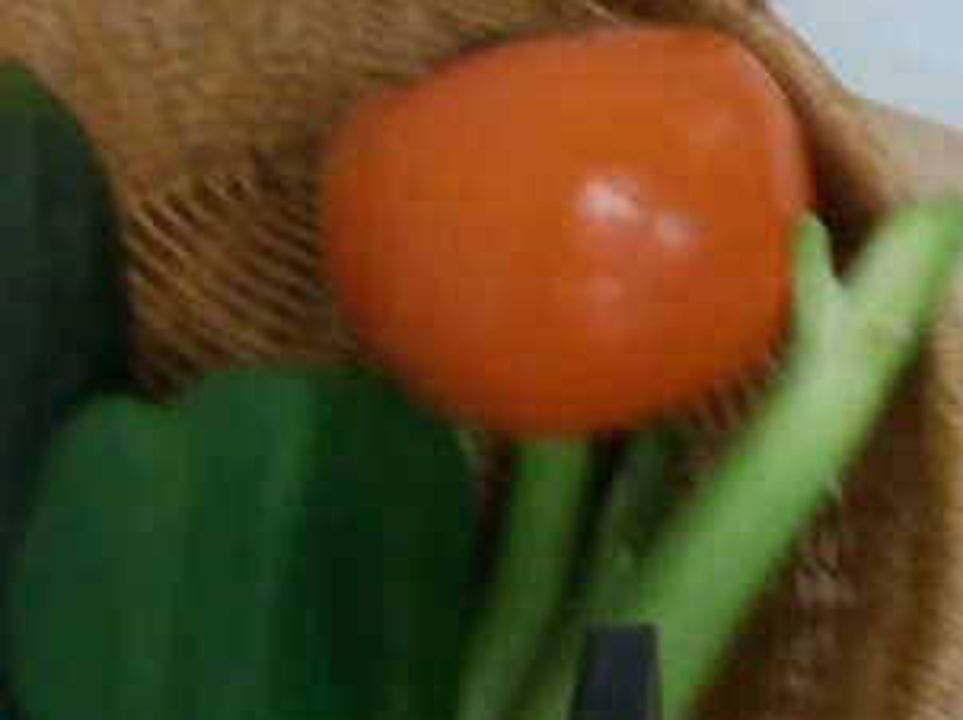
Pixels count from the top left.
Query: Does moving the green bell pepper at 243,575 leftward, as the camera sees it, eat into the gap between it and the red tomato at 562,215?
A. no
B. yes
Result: A.
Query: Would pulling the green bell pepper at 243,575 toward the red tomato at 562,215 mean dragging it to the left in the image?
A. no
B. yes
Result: A.
